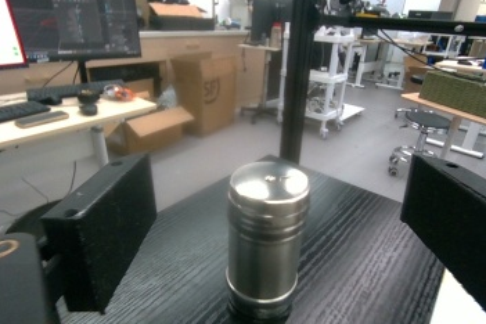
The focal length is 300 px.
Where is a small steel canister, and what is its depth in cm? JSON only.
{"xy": [269, 184], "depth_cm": 14.6}
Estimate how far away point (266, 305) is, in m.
0.159
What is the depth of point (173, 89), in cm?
247.7
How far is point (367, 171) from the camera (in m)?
2.189
